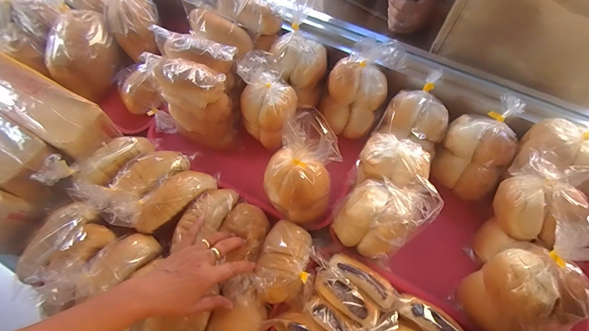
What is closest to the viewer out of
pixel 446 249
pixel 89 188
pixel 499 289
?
pixel 499 289

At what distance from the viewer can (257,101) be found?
1.683 ft

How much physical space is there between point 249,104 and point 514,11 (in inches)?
17.42

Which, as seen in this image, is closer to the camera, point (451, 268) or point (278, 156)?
point (278, 156)

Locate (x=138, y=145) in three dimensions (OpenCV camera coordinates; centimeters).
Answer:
(-27.9, -3.5, 54.0)

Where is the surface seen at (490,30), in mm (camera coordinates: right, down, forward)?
(330, -228, 510)

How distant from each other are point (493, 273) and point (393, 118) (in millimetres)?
276

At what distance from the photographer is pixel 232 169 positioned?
1.986 feet

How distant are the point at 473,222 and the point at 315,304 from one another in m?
0.36

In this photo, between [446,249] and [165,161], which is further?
[446,249]

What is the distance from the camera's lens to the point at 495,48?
53.2 cm

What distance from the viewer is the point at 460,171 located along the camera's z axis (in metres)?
0.53

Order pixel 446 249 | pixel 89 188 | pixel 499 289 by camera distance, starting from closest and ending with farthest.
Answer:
pixel 499 289
pixel 89 188
pixel 446 249

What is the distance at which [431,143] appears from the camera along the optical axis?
20.58 inches

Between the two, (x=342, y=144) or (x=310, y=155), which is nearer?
(x=310, y=155)

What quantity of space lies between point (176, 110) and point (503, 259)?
57.0 centimetres

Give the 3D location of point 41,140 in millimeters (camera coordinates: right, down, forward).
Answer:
(-430, -43, 515)

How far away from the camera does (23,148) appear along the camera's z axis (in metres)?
0.52

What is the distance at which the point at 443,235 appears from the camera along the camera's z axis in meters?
0.60

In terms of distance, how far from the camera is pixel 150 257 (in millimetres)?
471

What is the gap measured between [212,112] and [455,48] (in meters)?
0.46

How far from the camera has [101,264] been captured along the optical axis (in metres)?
0.45

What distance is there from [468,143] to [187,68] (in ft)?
1.54
